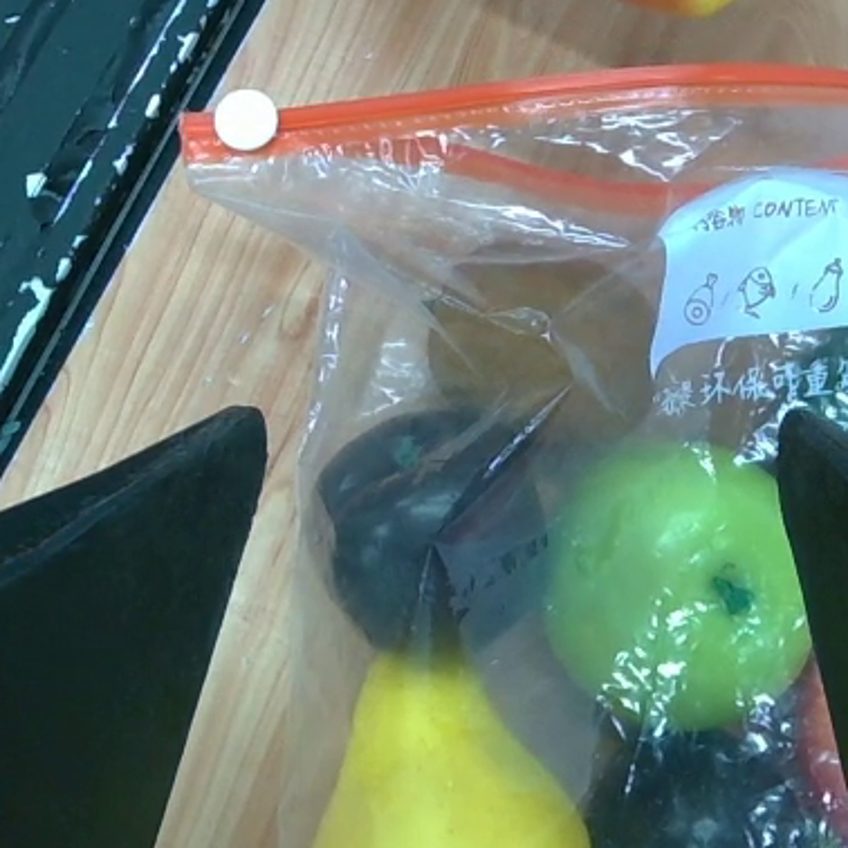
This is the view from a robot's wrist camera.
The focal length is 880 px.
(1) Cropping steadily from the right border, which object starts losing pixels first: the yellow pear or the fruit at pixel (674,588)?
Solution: the fruit
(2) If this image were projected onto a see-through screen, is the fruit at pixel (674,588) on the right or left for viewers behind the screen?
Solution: left
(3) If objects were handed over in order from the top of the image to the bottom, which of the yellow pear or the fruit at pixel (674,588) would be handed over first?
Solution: the fruit
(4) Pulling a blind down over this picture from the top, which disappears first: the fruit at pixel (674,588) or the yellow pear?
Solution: the fruit
